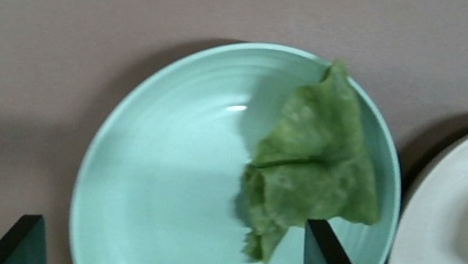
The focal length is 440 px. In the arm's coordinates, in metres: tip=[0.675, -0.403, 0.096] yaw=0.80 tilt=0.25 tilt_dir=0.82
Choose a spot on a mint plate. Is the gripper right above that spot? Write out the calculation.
Mint plate: pixel (153, 216)
Going straight down, the gripper lands at: (147, 170)
Error right in the image ≈ 0.003 m
Error up in the image ≈ -0.029 m
Image right, in the arm's axes = (cos(yaw), sin(yaw)) = (cos(0.80), sin(0.80)) = (0.697, 0.717)
Image up, in the arm's axes = (-sin(yaw), cos(yaw)) = (-0.717, 0.697)
Move = error right × image right + error up × image up = 0.003 × (0.697, 0.717) + (-0.029) × (-0.717, 0.697) = (0.023, -0.018) m
Goal = tip + move = (0.675, -0.403) + (0.023, -0.018) = (0.698, -0.421) m
Distance to move = √(0.023² + (-0.018)²) = 0.029 m
Lined up (within 0.02 m)? 0.029 ≥ 0.02, so no
